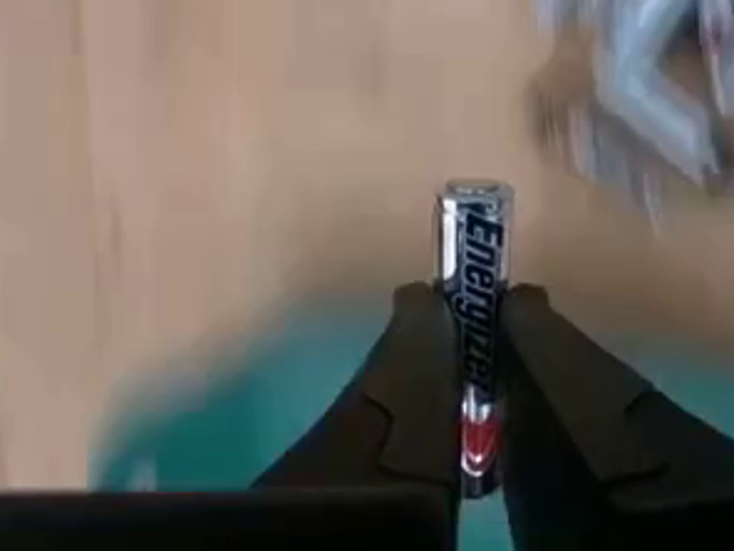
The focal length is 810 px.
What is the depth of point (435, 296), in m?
0.102
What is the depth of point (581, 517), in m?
0.066
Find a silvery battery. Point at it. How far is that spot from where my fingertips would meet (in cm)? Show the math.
Where the fingertips would meet: pixel (485, 332), depth ≈ 11.0 cm
Silvery battery: pixel (472, 199), depth ≈ 9.7 cm
Forward = object depth - fingertip depth = 9.7 - 11.0 = -1.3 cm
Right of the fingertips ≈ -0.3 cm
Down from the fingertips ≈ -1.8 cm
Total distance = √(forward² + right² + down²) = √((-1.3)² + (-0.3)² + (-1.8)²) = 2.2 cm
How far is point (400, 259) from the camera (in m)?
0.243
